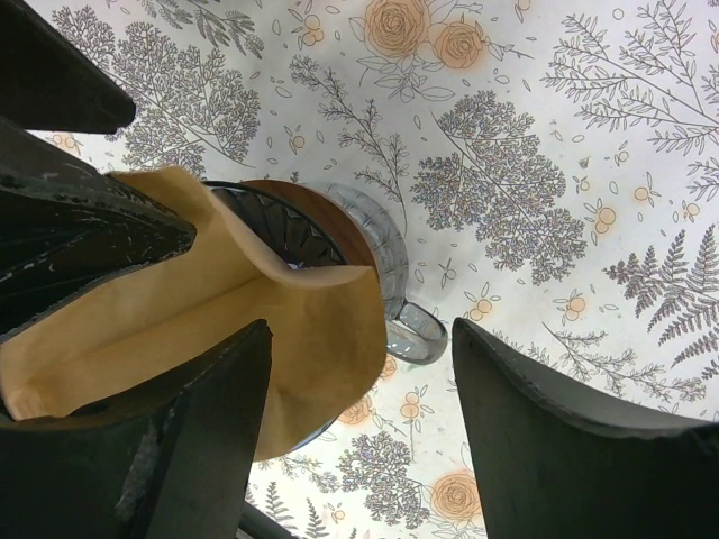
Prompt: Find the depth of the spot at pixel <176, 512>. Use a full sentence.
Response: The spot at pixel <176, 512> lies at roughly 7.6 cm from the camera.

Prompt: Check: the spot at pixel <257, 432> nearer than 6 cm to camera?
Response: No.

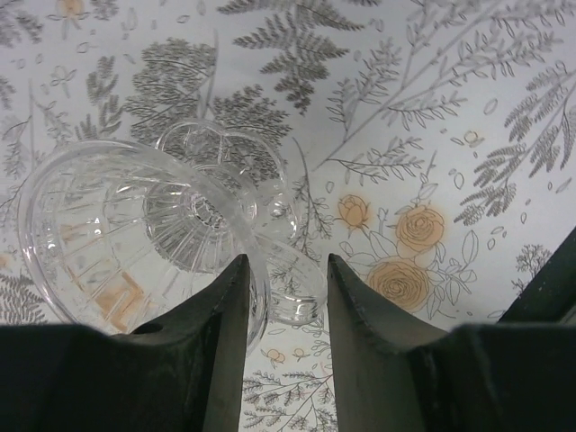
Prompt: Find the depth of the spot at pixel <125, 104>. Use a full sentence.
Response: The spot at pixel <125, 104> lies at roughly 21.9 cm from the camera.

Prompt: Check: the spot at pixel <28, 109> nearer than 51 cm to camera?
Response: Yes.

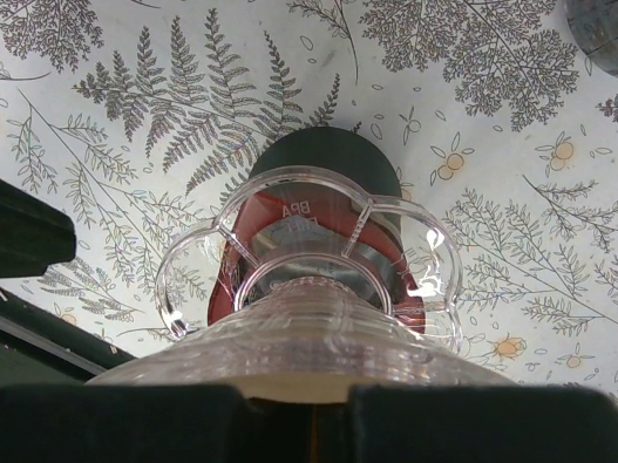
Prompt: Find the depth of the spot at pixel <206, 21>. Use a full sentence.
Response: The spot at pixel <206, 21> lies at roughly 24.2 cm from the camera.

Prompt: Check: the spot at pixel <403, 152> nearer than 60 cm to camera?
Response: Yes.

